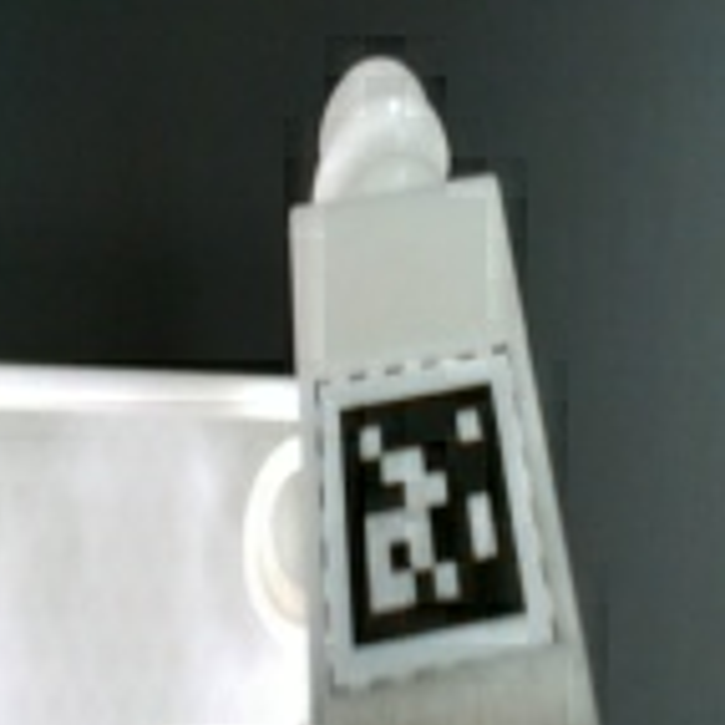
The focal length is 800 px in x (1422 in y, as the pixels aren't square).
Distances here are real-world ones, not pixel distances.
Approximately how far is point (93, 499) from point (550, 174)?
5.95 inches

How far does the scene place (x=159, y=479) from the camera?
0.810ft

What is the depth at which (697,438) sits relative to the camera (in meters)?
0.25

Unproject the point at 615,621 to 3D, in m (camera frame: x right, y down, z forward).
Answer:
(0.080, 0.046, 0.249)

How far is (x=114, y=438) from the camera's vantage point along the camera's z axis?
247 millimetres

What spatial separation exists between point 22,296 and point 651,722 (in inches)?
8.18

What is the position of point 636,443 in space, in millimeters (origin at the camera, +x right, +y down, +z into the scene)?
(87, 15, 250)

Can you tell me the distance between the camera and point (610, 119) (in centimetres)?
25.2

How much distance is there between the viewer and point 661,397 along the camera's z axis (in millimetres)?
250

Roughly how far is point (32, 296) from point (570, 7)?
0.568ft

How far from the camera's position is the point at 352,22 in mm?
252

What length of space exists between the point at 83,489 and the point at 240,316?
55mm

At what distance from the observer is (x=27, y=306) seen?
0.25 metres

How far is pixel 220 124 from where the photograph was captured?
0.25m

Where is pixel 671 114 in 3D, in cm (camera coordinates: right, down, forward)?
(9.9, -4.5, 25.2)

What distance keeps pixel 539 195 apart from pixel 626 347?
3.9 cm

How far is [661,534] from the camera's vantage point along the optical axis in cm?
24.9

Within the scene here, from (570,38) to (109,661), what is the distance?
17.9 centimetres
